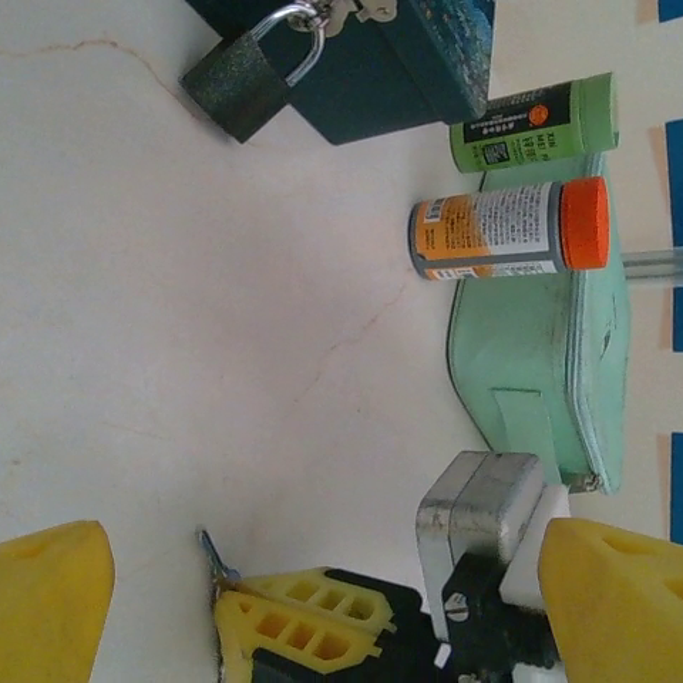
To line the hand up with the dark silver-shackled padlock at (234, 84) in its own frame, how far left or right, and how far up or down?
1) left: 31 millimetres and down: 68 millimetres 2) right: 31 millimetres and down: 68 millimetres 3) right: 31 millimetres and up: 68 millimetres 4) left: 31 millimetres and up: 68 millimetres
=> 4
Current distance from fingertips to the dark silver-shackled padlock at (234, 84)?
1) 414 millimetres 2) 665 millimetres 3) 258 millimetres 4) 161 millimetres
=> 4
